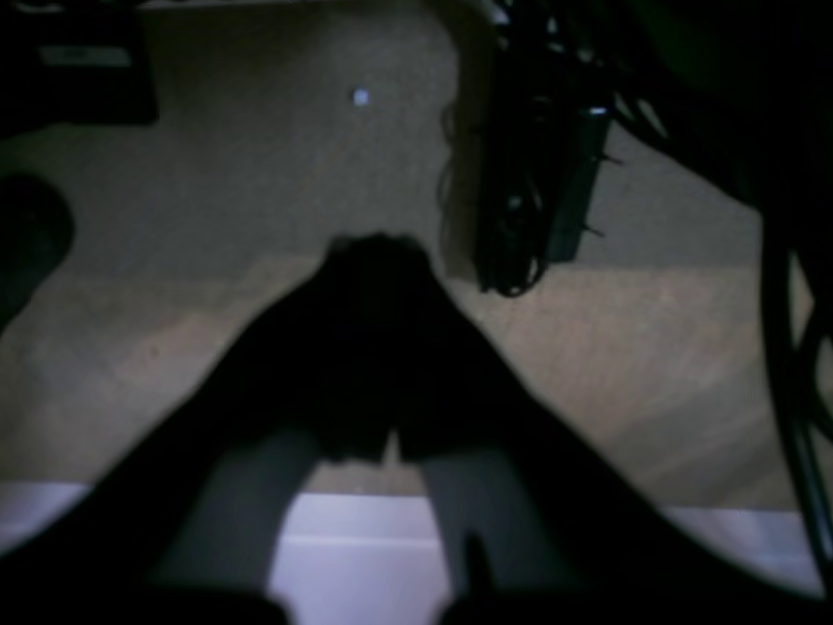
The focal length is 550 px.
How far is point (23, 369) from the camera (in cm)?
91.3
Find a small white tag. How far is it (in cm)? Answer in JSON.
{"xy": [55, 55], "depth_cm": 57.0}
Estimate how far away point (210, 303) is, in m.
0.806
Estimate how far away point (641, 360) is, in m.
0.864
